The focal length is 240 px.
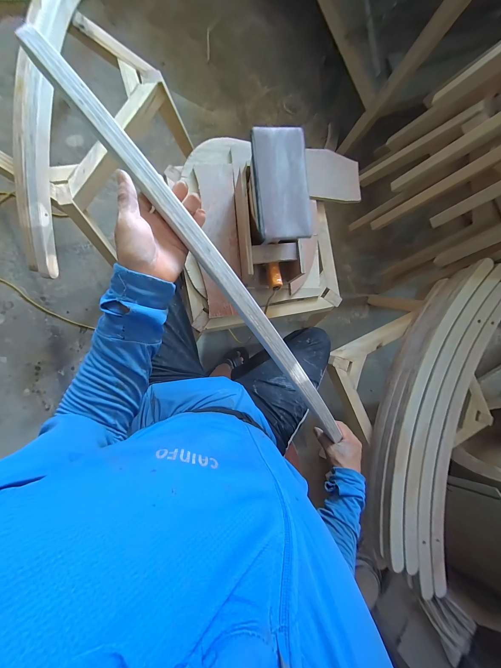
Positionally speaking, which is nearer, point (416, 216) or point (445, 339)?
point (445, 339)

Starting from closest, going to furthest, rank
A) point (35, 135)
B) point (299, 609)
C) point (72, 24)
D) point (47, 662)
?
point (47, 662) → point (299, 609) → point (35, 135) → point (72, 24)

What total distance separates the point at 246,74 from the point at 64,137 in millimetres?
814

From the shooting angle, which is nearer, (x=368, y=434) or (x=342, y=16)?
(x=368, y=434)

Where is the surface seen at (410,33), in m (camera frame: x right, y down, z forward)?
(0.498, -0.933, 0.746)

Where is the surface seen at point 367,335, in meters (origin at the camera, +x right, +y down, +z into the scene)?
(0.381, 0.005, 0.784)

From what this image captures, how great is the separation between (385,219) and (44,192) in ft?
3.414

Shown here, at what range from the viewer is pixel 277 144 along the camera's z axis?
47.2 cm

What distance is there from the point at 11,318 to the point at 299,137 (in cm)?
113.6

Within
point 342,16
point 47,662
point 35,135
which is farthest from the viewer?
point 342,16

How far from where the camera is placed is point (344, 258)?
112.7cm

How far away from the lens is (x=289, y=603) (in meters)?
0.150

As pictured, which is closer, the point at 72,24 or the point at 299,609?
the point at 299,609

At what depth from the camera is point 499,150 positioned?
0.599 metres

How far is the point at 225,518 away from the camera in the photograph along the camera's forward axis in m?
0.173

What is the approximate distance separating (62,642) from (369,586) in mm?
1428

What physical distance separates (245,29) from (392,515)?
205.3 centimetres

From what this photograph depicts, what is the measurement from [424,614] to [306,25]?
2586 millimetres

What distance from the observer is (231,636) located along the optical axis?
0.399ft

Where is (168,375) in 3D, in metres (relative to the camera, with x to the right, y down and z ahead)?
(-0.171, 0.086, 0.500)

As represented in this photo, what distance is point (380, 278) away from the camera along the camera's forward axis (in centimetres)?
111.2

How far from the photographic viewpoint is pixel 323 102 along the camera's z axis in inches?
44.67

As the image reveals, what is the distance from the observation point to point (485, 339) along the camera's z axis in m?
0.677
